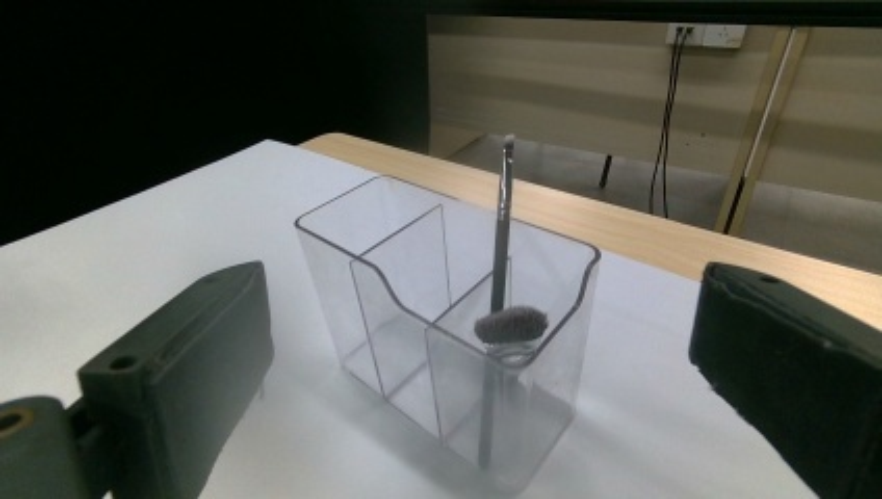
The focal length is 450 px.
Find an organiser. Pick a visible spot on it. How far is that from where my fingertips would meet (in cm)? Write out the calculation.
Where the fingertips would meet: pixel (475, 275), depth ~ 11.2 cm
Organiser: pixel (396, 242), depth ~ 20.7 cm
Forward = object depth - fingertip depth = 20.7 - 11.2 = 9.5 cm
Right of the fingertips ~ -2.9 cm
Down from the fingertips ~ -0.9 cm
Total distance = sqrt(forward**2 + right**2 + down**2) = sqrt(9.5**2 + (-2.9)**2 + (-0.9)**2) = 10.0 cm
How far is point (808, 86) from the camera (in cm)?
107.0
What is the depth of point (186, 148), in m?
0.802
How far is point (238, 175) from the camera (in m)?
0.506
